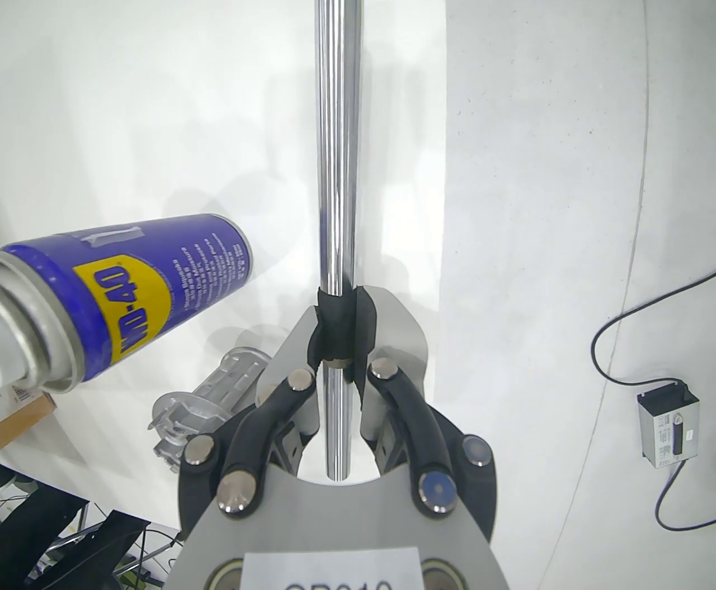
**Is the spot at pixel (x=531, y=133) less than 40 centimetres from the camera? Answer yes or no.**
no

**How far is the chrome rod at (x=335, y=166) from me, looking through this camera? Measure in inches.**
3.6 inches

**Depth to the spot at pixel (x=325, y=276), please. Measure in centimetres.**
10.9 centimetres

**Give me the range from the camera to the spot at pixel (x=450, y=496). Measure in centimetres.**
5.5 centimetres

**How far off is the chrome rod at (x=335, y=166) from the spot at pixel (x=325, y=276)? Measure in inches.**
1.6 inches

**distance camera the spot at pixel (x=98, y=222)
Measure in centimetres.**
15.8 centimetres

